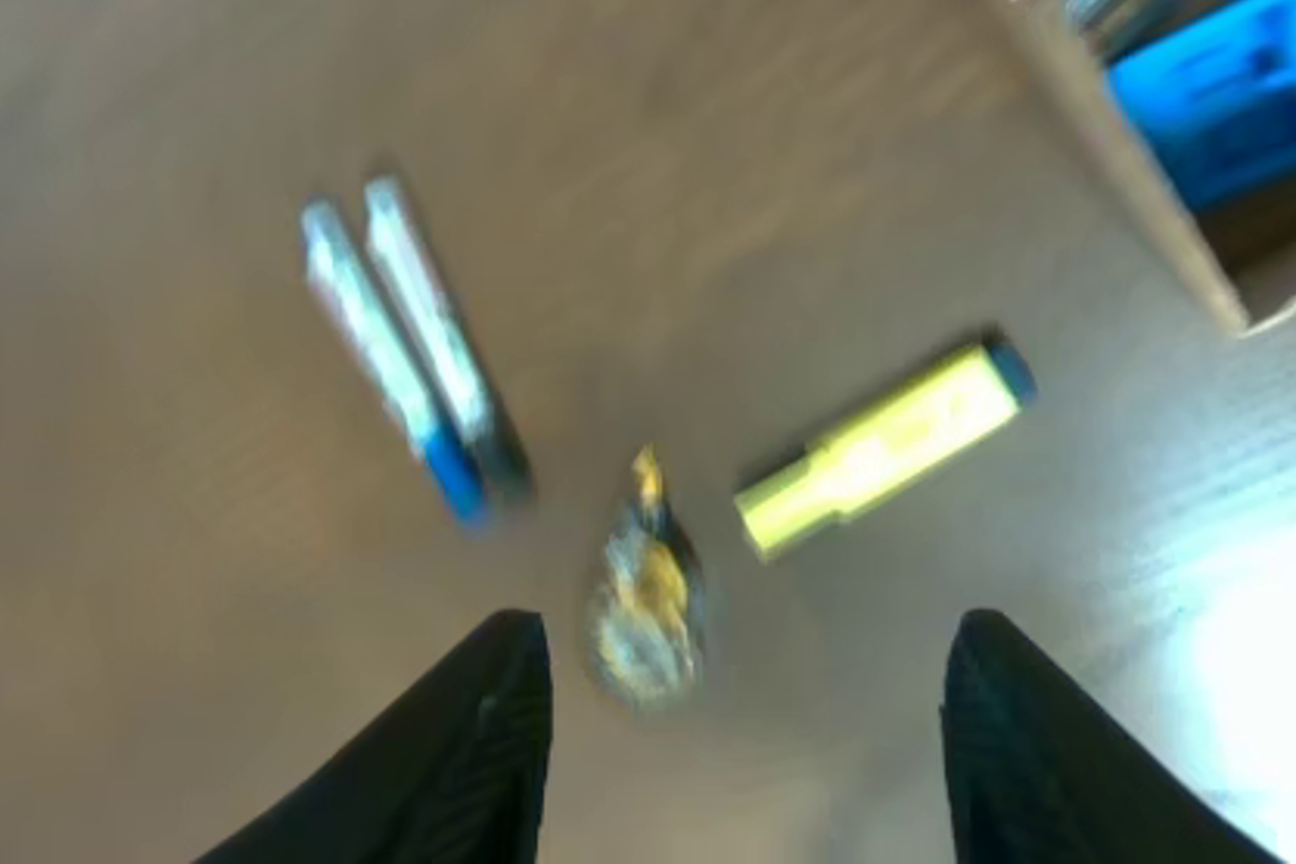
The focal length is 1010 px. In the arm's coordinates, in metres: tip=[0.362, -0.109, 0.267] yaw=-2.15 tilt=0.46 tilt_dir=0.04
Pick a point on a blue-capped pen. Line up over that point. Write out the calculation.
Blue-capped pen: pixel (340, 278)
Spot straight below the gripper: (946, 336)
Offset right in the picture ≈ -0.250 m
Offset up in the picture ≈ 0.013 m
Picture right, in the arm's axes = (cos(yaw), sin(yaw)) = (cos(-2.15), sin(-2.15)) = (-0.547, -0.837)
Picture up, in the arm's axes = (-sin(yaw), cos(yaw)) = (0.837, -0.547)
Move = offset right × picture right + offset up × picture up = -0.250 × (-0.547, -0.837) + 0.013 × (0.837, -0.547) = (0.148, 0.202) m
Goal = tip + move = (0.362, -0.109) + (0.148, 0.202) = (0.510, 0.093) m
Distance to move = √(0.148² + 0.202²) = 0.250 m
Lined up before the move (within 0.02 m)? 0.250 ≥ 0.02, so no
